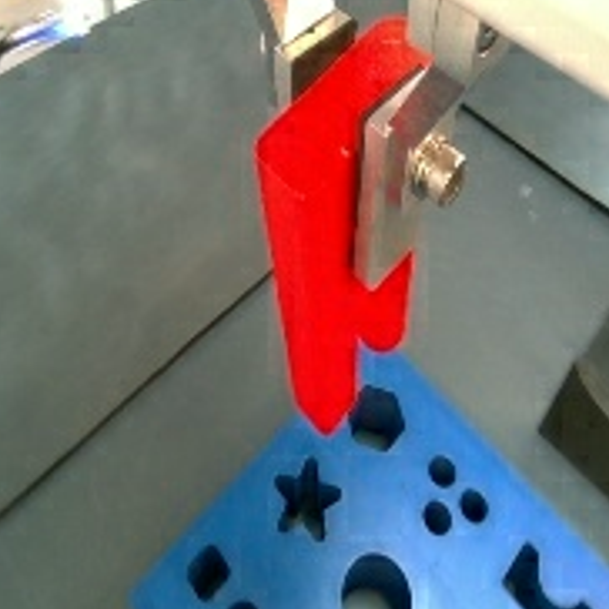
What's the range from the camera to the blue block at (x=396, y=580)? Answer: About 33.7 cm.
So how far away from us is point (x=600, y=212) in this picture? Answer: 56.3 cm.
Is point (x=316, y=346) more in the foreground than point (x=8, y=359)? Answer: Yes
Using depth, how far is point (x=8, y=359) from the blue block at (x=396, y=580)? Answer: They're about 30.2 cm apart.
